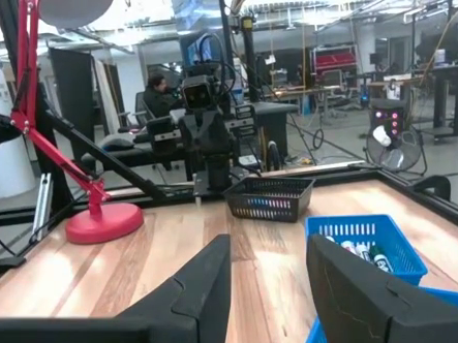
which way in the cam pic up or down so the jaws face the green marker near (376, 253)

down

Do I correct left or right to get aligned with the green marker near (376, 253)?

right

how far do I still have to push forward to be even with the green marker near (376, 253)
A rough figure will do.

285mm

